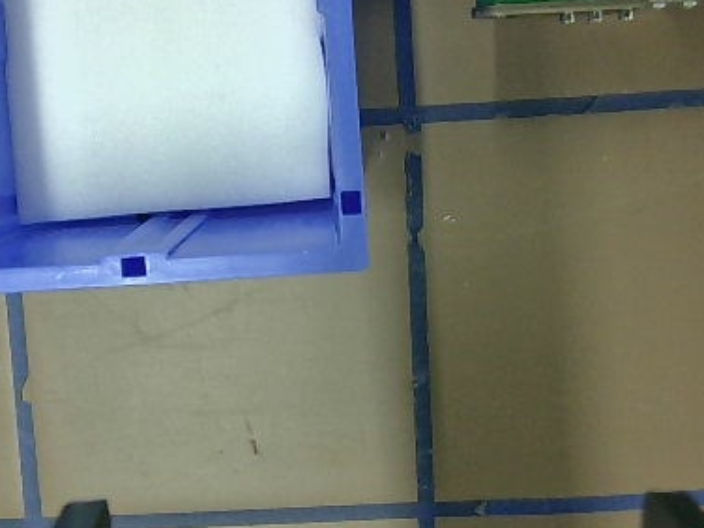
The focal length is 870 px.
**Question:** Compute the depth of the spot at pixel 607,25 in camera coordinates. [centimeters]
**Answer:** Roughly 48.8 cm.

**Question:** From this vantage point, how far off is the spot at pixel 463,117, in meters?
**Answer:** Roughly 0.496 m.

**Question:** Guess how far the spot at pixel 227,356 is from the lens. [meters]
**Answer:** Roughly 0.520 m.

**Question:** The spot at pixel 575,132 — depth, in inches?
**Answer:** Roughly 19.6 in.

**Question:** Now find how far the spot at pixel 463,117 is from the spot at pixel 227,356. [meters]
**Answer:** Roughly 0.198 m.

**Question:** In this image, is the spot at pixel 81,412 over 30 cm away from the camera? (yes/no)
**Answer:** Yes.

